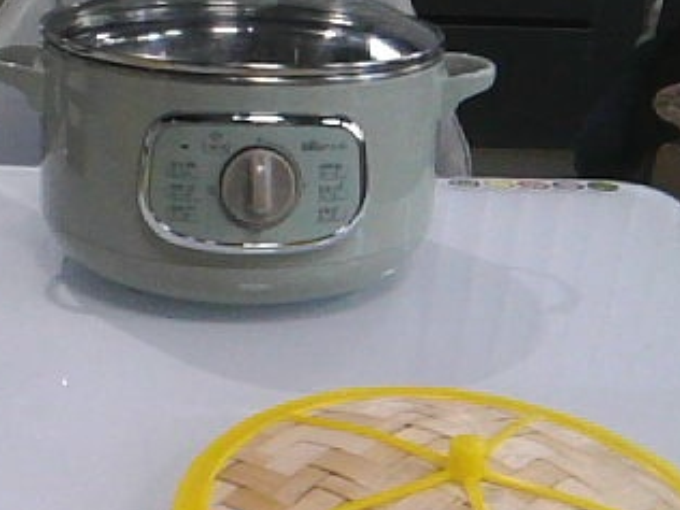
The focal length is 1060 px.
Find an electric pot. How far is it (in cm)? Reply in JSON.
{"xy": [239, 110], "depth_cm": 54.3}
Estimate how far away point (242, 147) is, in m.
0.546
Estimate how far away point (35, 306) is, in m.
0.620
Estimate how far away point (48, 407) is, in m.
0.516
